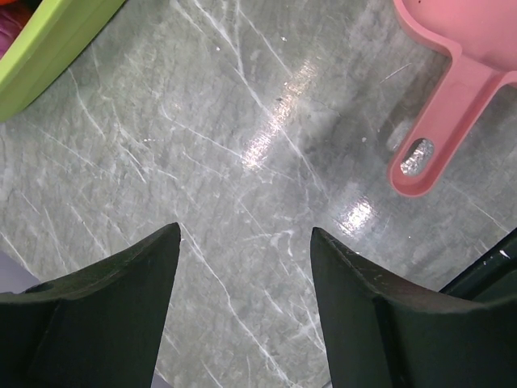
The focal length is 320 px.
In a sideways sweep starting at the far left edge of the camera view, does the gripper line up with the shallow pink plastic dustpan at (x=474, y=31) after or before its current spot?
after
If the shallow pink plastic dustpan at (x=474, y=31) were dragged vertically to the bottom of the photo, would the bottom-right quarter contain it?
yes
